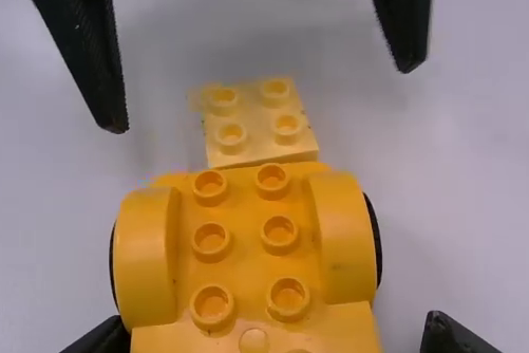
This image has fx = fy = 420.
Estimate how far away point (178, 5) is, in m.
0.206
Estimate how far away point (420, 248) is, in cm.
11.8
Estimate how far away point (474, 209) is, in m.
0.126
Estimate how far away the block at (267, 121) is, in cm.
12.6
